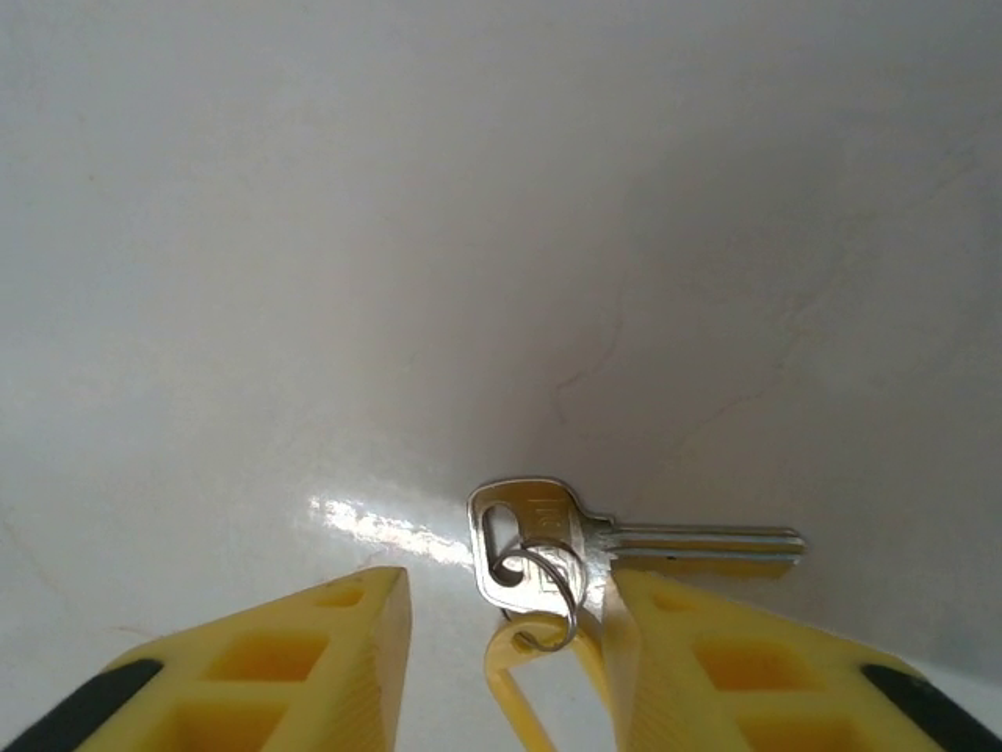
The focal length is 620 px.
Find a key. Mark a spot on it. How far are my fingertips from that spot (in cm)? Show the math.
Where the fingertips would meet: at (506, 596), depth ≈ 9.4 cm
Key: at (583, 544), depth ≈ 10.2 cm
Forward = object depth - fingertip depth = 10.2 - 9.4 = 0.8 cm
Right of the fingertips ≈ 1.3 cm
Down from the fingertips ≈ -0.6 cm
Straight-line distance = √(forward² + right² + down²) = √(0.8² + 1.3² + (-0.6)²) = 1.6 cm
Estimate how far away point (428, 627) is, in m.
0.117
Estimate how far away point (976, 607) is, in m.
0.087
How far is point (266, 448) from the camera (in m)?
0.120
